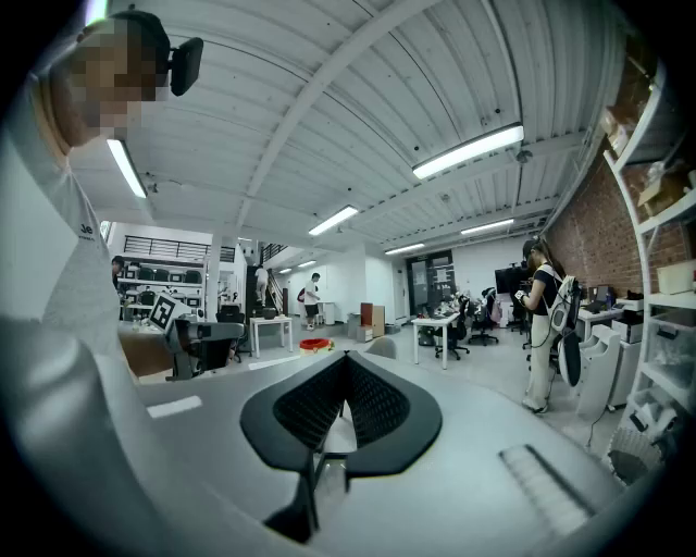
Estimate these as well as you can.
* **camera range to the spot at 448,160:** 1.35 m
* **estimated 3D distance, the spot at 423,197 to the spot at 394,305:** 3.93 m
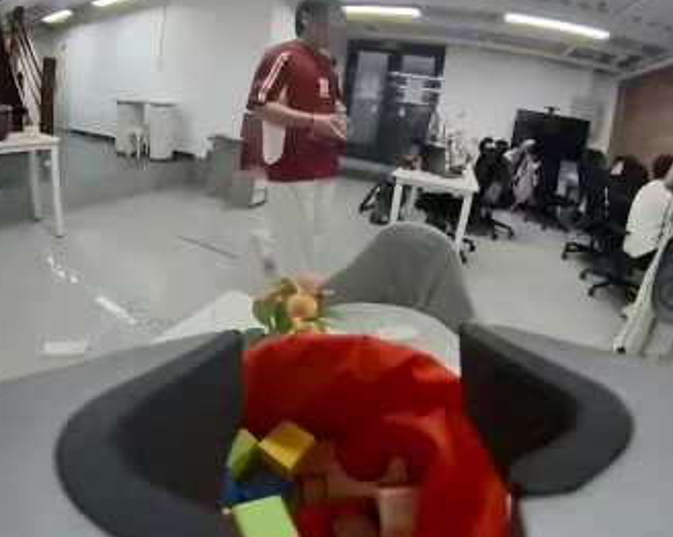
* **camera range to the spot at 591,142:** 3.79 m
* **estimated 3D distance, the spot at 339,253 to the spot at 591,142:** 4.60 m
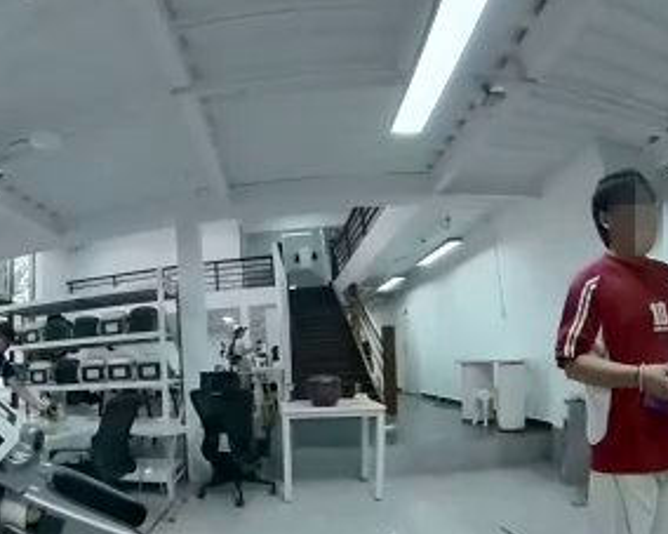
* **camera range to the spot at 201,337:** 3.19 m
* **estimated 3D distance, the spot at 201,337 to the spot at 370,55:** 2.62 m
